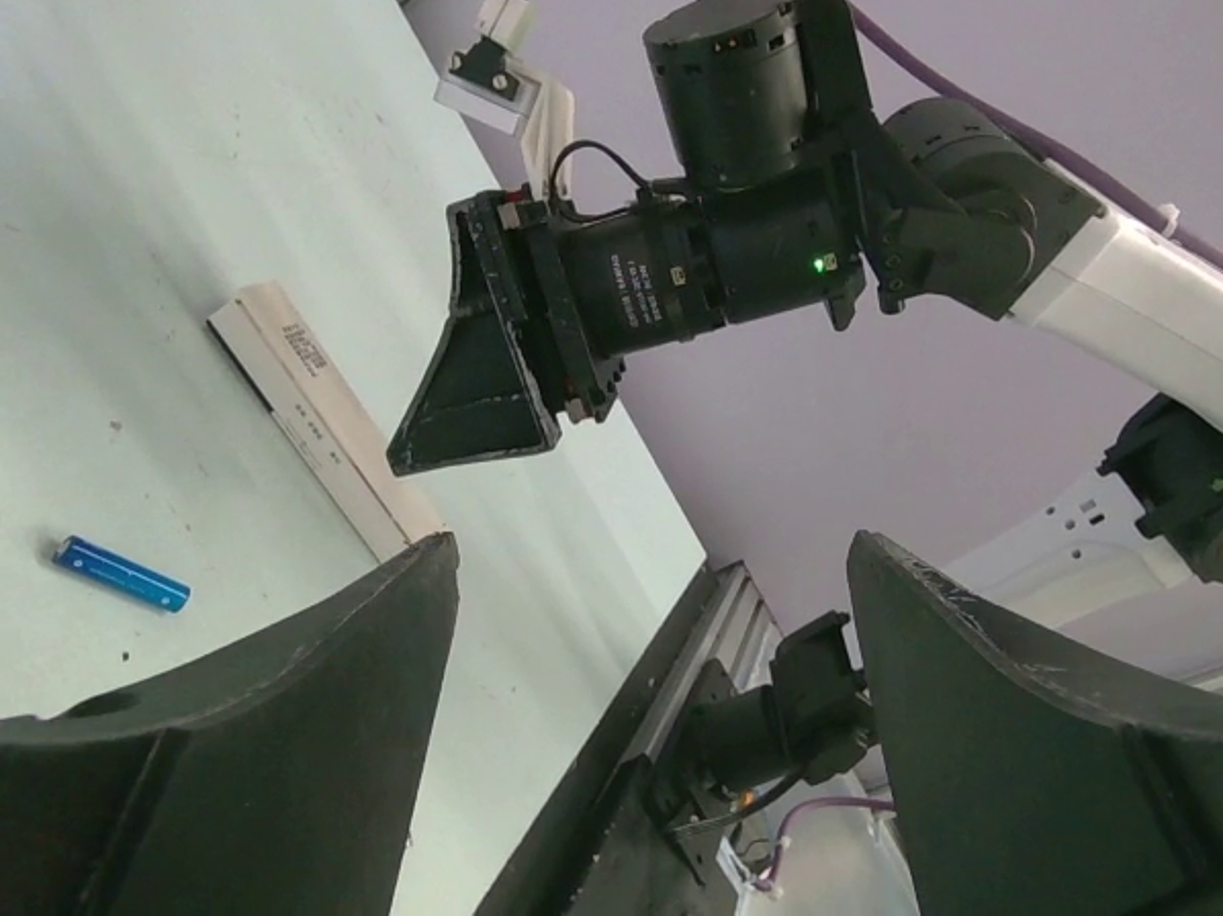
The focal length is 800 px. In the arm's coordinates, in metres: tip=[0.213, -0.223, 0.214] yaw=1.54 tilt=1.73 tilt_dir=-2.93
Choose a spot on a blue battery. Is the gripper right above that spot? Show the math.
Blue battery: pixel (78, 557)
Spot straight below the gripper: (12, 866)
Error right in the picture ≈ -0.041 m (measured parallel to the ground, though from here the point appears right of the landing spot)
Error up in the picture ≈ 0.083 m
Picture right, in the arm's axes = (cos(yaw), sin(yaw)) = (cos(1.54), sin(1.54)) = (0.031, 1.000)
Picture up, in the arm's axes = (-sin(yaw), cos(yaw)) = (-1.000, 0.031)
Move = error right × picture right + error up × picture up = -0.041 × (0.031, 1.000) + 0.083 × (-1.000, 0.031) = (-0.084, -0.038) m
New position = tip + move = (0.213, -0.223) + (-0.084, -0.038) = (0.129, -0.261) m
Length of the move = √((-0.084)² + (-0.038)²) = 0.092 m
Lined up (within 0.02 m)? 0.092 ≥ 0.02, so no
